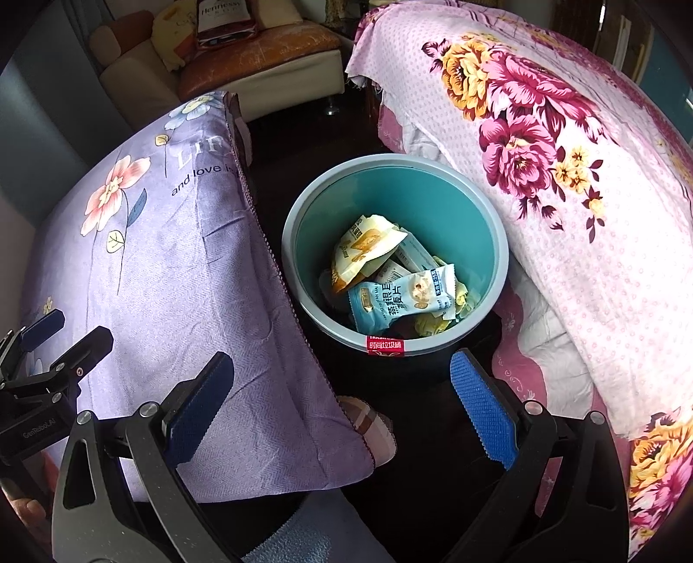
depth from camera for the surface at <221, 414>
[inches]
I'd estimate 6.1 in.
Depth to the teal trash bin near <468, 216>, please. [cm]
It's roughly 29.3 cm from the lens.
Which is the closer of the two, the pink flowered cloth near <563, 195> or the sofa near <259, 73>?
The pink flowered cloth is nearer.
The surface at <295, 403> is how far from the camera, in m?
The camera is 0.177 m from the surface at <295, 403>.
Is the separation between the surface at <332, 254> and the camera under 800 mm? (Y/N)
Y.
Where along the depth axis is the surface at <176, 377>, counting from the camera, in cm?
The surface at <176, 377> sits about 16.8 cm away.
